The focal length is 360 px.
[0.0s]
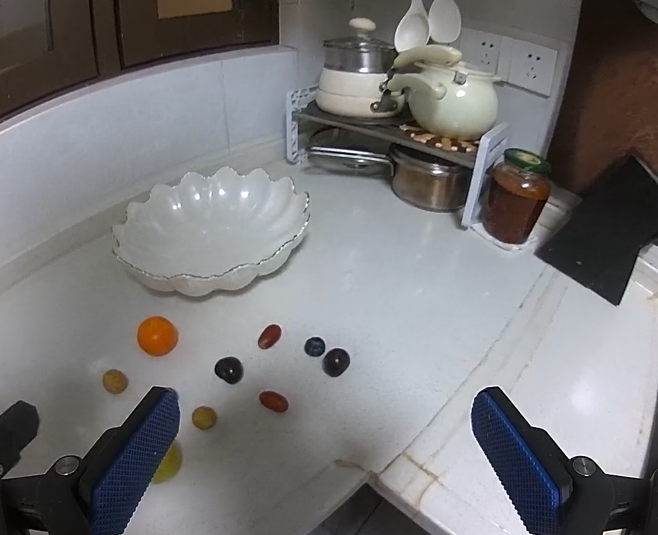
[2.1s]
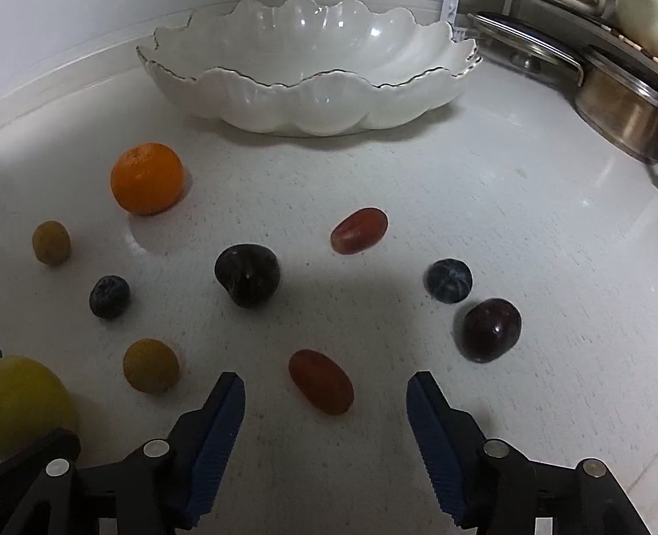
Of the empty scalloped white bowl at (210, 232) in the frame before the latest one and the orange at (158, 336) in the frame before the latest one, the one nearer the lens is the orange.
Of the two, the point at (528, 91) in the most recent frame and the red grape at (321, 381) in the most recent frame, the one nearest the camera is the red grape at (321, 381) in the most recent frame.
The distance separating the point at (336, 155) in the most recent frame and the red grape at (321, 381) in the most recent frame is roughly 6.3 inches.
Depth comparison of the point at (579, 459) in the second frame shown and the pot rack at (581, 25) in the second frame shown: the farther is the pot rack at (581, 25) in the second frame shown.
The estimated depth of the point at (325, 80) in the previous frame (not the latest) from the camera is 23.8 inches.
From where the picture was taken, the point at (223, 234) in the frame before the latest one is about 20.9 inches away.
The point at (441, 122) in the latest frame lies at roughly 10.9 inches from the camera.
